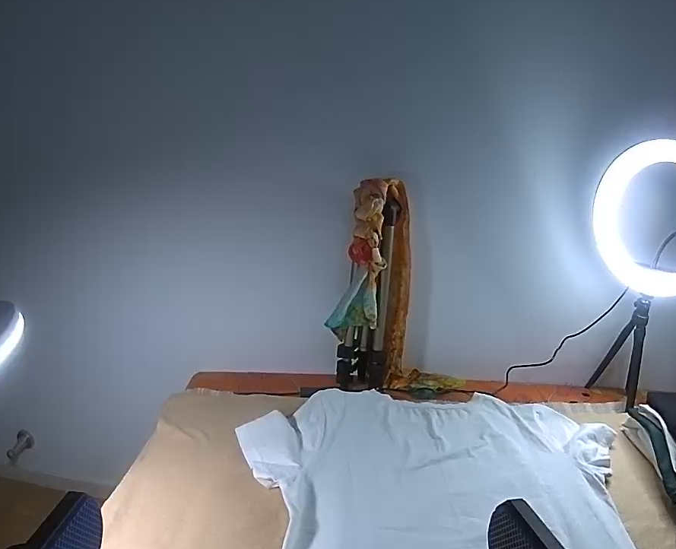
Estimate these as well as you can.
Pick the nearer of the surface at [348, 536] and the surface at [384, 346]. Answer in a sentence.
Looking at the surface at [348, 536] and the surface at [384, 346], the camera sits closer to the surface at [348, 536].
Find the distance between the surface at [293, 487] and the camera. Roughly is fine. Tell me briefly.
The depth at the surface at [293, 487] is 0.50 meters.
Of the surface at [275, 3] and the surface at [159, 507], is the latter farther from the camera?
No
